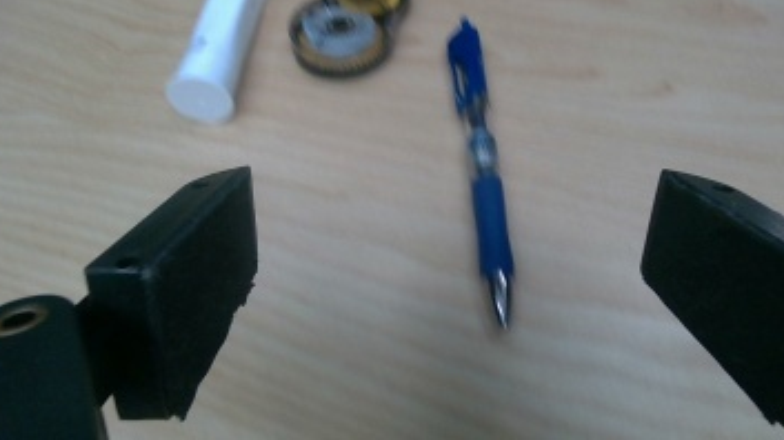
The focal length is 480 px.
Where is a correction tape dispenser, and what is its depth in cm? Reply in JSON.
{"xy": [349, 12], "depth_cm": 22.8}
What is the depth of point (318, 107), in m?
0.213
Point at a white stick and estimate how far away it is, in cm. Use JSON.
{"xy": [220, 41], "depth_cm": 20.7}
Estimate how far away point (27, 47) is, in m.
0.243
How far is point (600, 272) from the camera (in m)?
0.167
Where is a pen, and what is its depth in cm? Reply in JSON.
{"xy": [491, 212], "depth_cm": 17.0}
